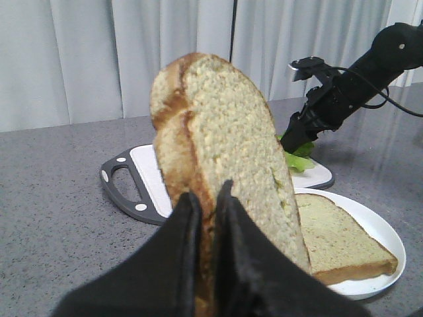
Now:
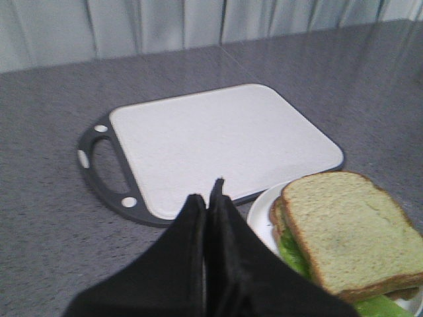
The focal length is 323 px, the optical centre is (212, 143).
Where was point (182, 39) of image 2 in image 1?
hidden
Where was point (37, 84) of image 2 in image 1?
[71, 133]
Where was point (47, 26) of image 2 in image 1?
[84, 89]
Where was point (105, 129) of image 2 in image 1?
[124, 159]
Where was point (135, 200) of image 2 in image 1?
[146, 206]
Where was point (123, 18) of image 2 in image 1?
[144, 83]
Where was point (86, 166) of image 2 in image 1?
[107, 180]
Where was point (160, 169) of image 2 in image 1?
hidden
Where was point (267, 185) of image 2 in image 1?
hidden
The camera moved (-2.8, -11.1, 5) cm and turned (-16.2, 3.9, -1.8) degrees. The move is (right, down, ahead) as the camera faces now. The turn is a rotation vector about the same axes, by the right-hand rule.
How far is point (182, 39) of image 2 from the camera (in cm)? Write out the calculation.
In image 1: hidden, so can't triangulate
Depth: about 72.0 cm
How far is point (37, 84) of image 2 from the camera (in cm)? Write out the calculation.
In image 1: (71, 133)
Lens distortion: small
Without the rotation = (71, 133) rotated by (16.2, -3.9, 1.8) degrees = (37, 31)
Disparity in y = 31 - 84 = -53 px
Pixels from centre = 31 - 143 = -112 px
Depth = (focal length * move down - pixels from centre * move ahead) / disparity = (323 * (-11.1) - (-112) * 5) / (-53) = (-3585.3 - (-560)) / (-53) = -3025.3 / (-53) = 57.1 cm
